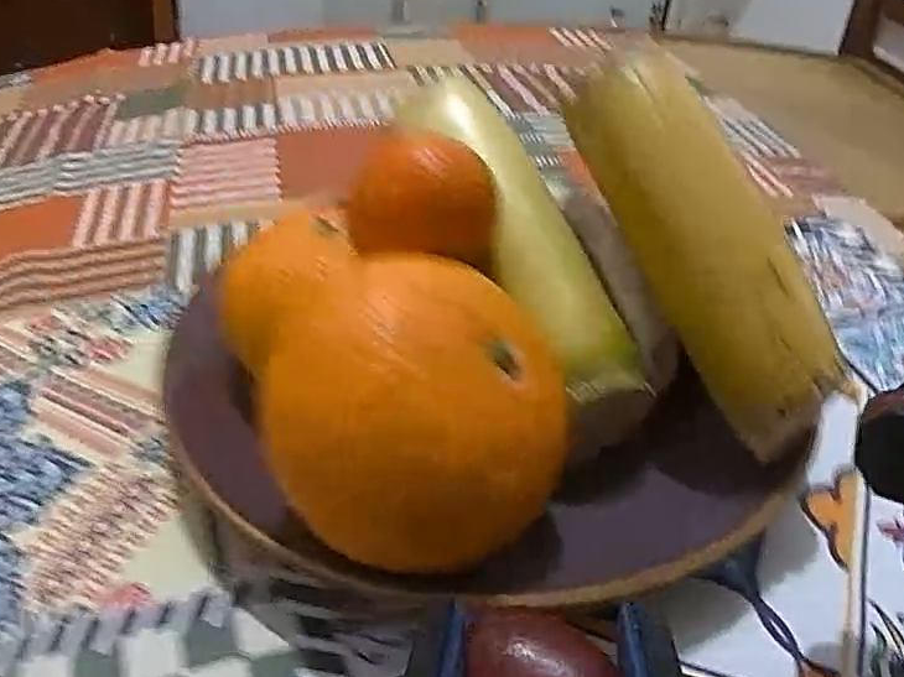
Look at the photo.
**Question:** Camera distance of the small orange near <425, 192> in centimetres?
**Answer:** approximately 16.5 cm

**Question:** To pick up the long yellow peeled-looking fruit near <721, 270>, how wide is it across in centimetres?
**Answer:** approximately 3.6 cm

**Question:** what depth is the dark brown round plate at
(in centimetres)
**Answer:** approximately 20.0 cm

